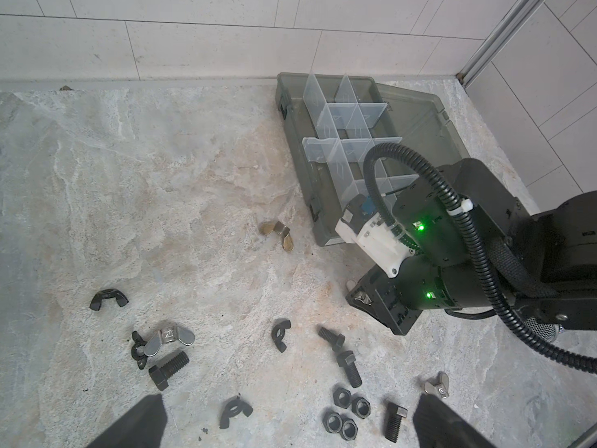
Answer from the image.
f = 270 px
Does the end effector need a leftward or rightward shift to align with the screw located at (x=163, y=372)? Confirmed: left.
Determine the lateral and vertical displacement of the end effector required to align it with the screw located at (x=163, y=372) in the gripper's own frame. It's 137 millimetres to the left and 159 millimetres down.
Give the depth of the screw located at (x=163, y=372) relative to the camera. Estimated at 302 millimetres.
